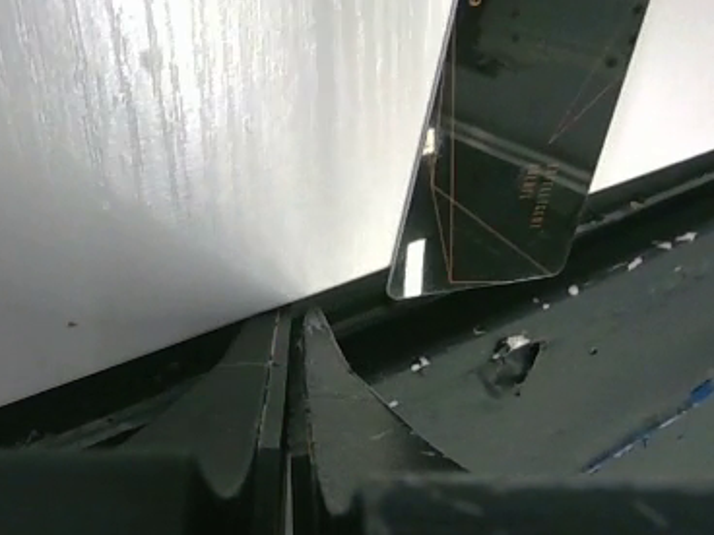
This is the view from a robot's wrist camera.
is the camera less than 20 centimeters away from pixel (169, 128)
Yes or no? Yes.
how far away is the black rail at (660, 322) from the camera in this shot 21.9 centimeters.
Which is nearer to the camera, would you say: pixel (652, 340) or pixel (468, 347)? Pixel (468, 347).
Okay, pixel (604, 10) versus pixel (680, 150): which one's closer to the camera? Pixel (604, 10).
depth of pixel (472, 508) 3.4 centimeters.
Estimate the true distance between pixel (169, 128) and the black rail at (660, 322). 16.3 centimeters.
